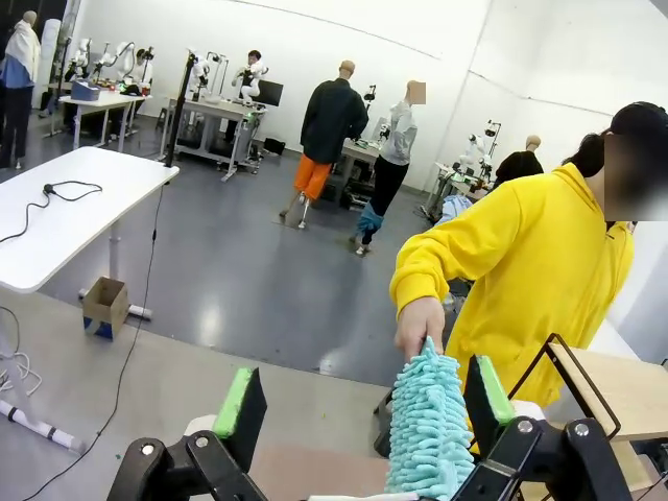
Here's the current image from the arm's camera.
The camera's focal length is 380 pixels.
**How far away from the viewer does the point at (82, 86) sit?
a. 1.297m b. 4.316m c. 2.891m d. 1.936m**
c

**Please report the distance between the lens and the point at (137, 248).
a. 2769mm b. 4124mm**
a

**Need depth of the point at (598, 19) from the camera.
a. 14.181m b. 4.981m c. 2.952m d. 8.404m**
c

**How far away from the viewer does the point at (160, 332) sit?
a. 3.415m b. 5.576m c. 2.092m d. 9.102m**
c

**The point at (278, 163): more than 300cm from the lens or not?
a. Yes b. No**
a

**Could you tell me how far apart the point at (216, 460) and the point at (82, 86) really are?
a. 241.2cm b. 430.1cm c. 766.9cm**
b

